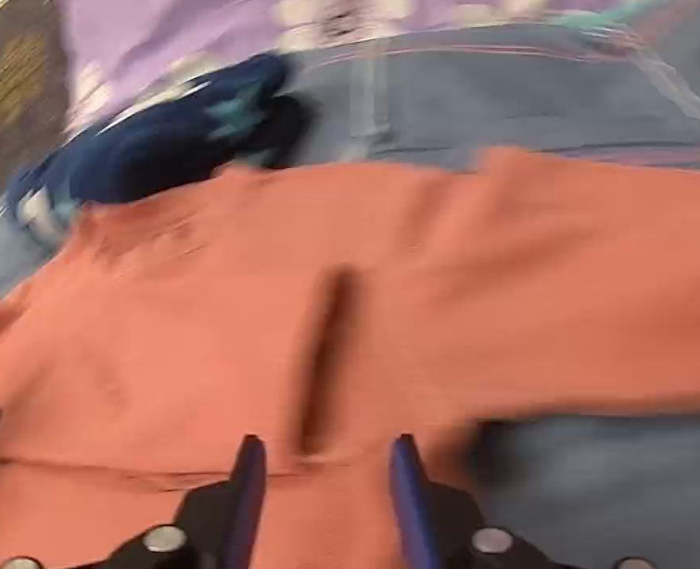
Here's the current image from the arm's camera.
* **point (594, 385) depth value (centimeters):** 13
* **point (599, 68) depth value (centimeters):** 45
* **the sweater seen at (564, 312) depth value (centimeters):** 16
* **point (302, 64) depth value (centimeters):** 53
